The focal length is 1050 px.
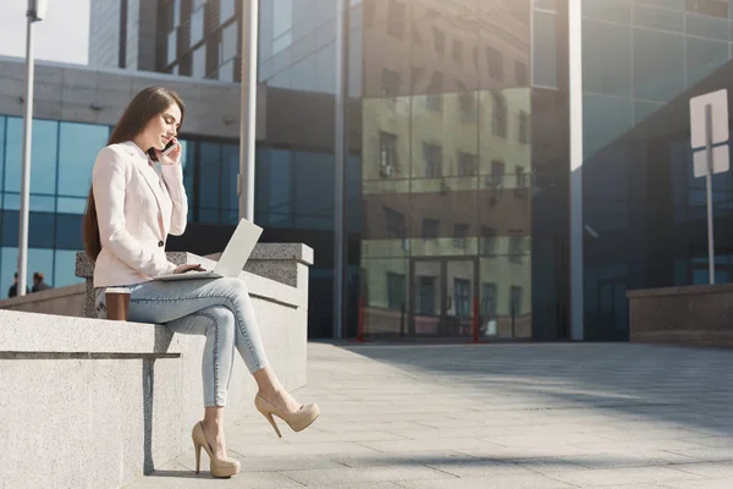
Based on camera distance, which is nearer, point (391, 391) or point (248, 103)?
point (391, 391)

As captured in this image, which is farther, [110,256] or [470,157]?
[470,157]

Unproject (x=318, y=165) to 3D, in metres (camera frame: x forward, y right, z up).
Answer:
(29.06, -1.33, 2.18)

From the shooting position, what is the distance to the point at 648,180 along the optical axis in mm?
27750

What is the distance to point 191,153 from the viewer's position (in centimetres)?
3066

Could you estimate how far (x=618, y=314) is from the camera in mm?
26688

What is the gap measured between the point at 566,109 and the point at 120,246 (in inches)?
930

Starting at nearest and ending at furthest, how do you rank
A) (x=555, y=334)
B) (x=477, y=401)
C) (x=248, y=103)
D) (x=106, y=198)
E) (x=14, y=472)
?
(x=14, y=472) → (x=106, y=198) → (x=477, y=401) → (x=248, y=103) → (x=555, y=334)

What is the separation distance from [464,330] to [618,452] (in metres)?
20.5

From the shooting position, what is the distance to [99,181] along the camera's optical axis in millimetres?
4773

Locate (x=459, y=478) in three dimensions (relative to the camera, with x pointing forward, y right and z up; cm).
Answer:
(479, 43, -107)

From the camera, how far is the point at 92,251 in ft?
16.2

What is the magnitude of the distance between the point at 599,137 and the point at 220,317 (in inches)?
936

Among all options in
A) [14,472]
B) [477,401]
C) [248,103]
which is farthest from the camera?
[248,103]

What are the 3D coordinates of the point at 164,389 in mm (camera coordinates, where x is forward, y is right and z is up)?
(4969, -956, -684)

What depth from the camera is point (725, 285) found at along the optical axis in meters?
16.1

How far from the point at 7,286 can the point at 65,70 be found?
6.20m

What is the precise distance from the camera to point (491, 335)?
26.0 m

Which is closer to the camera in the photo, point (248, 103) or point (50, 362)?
point (50, 362)

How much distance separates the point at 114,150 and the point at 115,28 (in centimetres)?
3943

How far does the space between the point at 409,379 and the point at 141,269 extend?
6.09 meters

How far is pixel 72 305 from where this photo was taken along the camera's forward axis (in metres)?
8.11

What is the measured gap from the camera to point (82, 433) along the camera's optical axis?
377 centimetres
